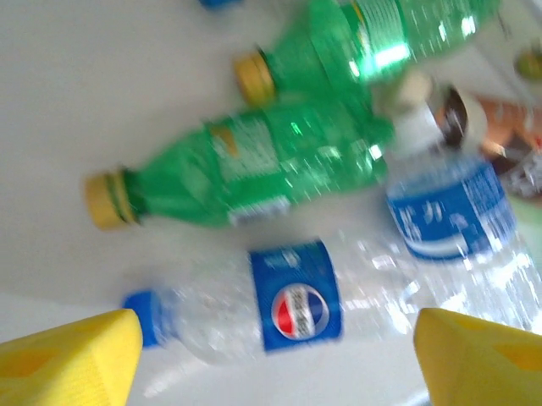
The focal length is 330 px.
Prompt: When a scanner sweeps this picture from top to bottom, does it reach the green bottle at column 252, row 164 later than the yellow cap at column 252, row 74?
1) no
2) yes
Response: 2) yes

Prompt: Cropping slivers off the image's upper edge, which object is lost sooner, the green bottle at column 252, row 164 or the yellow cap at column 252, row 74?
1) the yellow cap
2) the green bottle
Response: 1) the yellow cap

